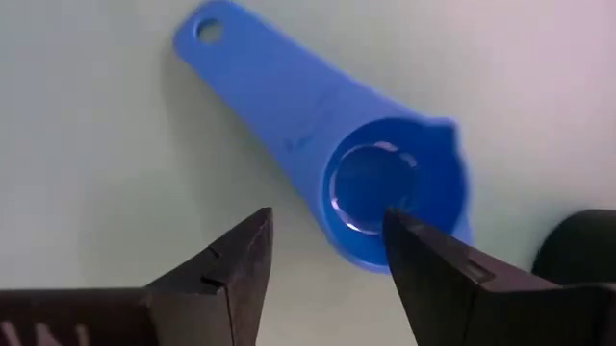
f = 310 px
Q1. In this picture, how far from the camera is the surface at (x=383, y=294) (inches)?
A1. 7.0

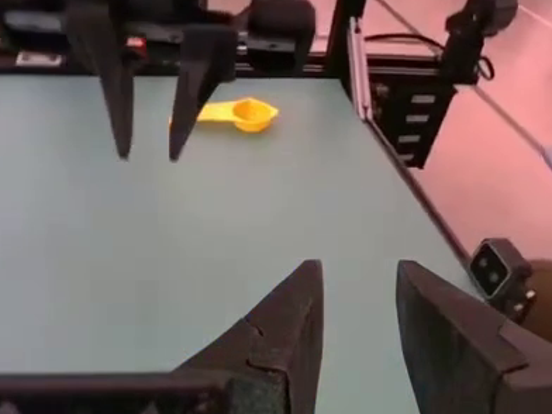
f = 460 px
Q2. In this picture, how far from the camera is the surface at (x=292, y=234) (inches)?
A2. 18.2

